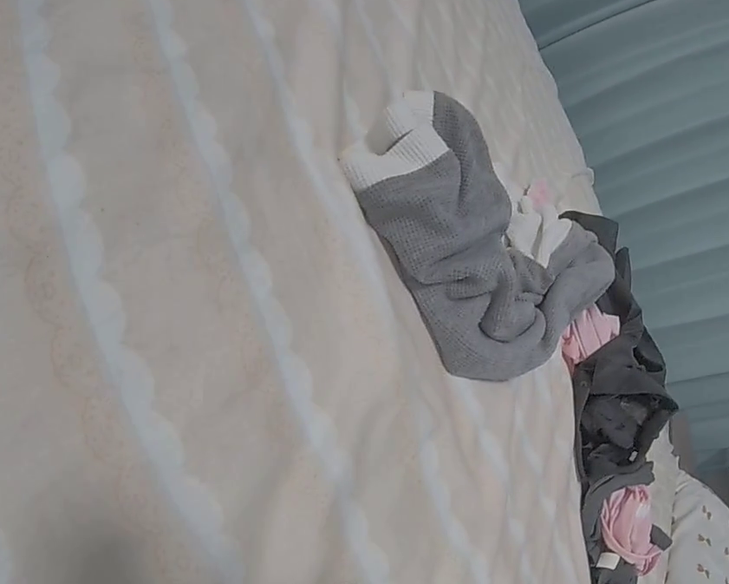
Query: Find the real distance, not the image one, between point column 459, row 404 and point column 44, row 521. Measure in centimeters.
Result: It comes to 26.8 centimeters.
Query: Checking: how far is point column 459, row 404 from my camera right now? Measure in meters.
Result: I'd estimate 0.320 meters.
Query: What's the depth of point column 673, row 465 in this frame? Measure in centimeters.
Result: Around 98.8 centimeters.
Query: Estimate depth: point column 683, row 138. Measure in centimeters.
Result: 114.4 centimeters or so.
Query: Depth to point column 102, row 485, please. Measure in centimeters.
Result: I'd estimate 14.2 centimeters.
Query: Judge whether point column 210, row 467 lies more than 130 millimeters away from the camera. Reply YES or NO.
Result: YES
